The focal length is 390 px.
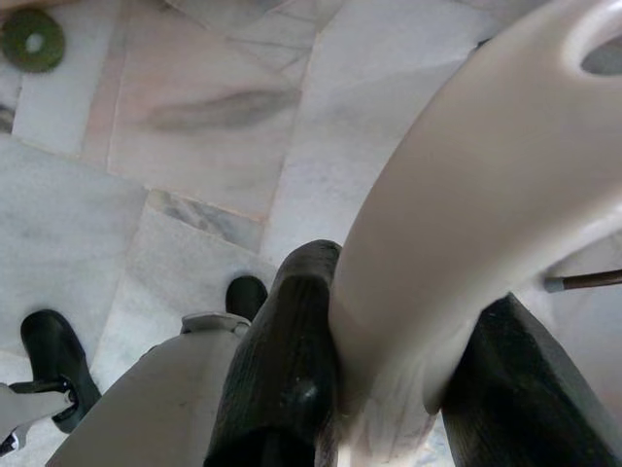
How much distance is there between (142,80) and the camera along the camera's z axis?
2.037ft

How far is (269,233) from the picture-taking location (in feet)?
2.12

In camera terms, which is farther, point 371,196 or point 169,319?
point 169,319

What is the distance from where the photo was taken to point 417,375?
6.2 cm

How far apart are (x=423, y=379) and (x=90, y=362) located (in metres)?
0.70

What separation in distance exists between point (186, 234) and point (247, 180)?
0.13 metres

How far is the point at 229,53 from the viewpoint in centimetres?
62.8

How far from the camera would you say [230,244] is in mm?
640

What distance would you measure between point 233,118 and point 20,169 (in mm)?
341

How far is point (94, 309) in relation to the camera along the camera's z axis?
2.062 feet

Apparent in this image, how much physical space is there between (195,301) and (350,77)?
44.6 cm

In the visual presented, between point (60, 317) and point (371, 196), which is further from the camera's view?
point (60, 317)

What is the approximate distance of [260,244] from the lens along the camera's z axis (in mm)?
644

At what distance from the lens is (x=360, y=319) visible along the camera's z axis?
60 millimetres

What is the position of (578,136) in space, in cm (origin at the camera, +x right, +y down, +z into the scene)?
(4.6, -1.6, 6.6)

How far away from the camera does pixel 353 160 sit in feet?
2.14

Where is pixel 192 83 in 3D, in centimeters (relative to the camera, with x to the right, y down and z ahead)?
(-18.4, -23.5, 62.6)

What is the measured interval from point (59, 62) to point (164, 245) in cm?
32.7

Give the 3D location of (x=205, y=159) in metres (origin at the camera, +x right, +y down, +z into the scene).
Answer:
(-0.165, -0.114, 0.632)

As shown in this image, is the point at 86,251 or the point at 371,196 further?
the point at 86,251

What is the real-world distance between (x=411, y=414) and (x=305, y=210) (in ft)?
1.91
